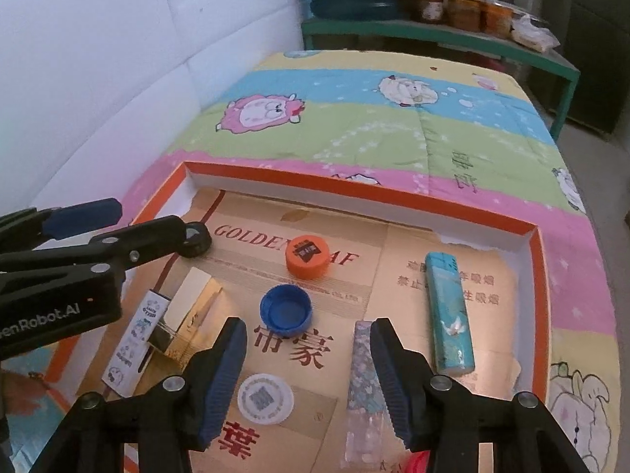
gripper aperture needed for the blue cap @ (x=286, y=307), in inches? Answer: Somewhere near 1.3 inches.
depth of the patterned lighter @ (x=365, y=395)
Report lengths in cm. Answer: It's roughly 13.6 centimeters from the lens.
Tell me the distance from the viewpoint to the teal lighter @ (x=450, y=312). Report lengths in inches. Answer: That's 6.4 inches.
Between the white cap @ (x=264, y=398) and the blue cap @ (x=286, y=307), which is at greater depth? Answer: Looks like the blue cap.
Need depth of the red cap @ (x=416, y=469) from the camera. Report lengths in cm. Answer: The depth is 11.9 centimeters.
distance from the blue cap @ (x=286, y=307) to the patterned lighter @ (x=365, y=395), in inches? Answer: My estimate is 2.8 inches.
